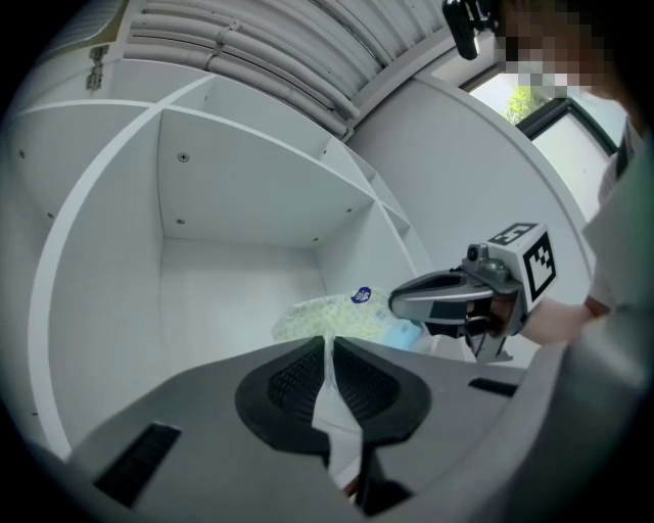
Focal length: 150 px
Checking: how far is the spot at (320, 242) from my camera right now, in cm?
45.3
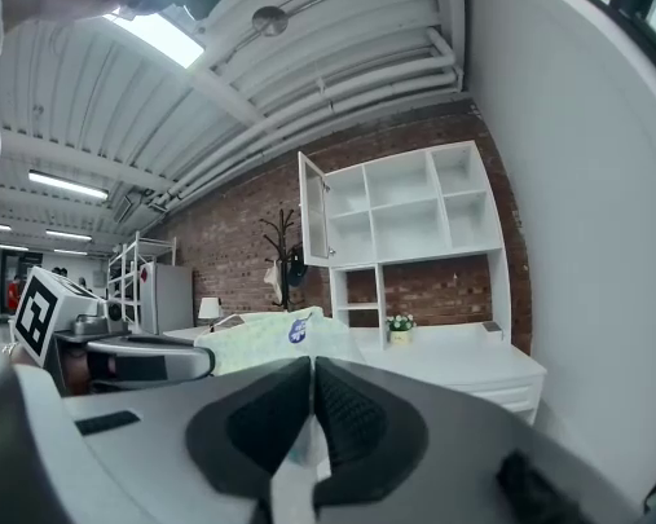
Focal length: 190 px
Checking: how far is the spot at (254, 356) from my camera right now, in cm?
14.0
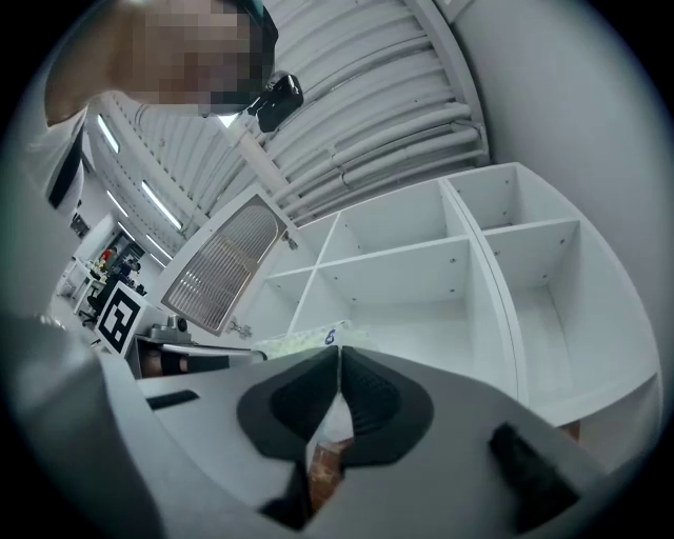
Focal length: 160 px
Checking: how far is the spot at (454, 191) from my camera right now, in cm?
37.5
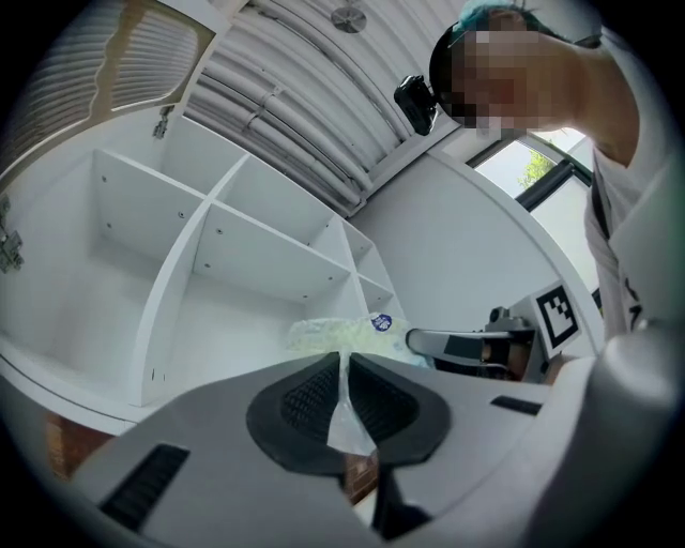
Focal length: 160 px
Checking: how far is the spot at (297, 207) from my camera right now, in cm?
60.5
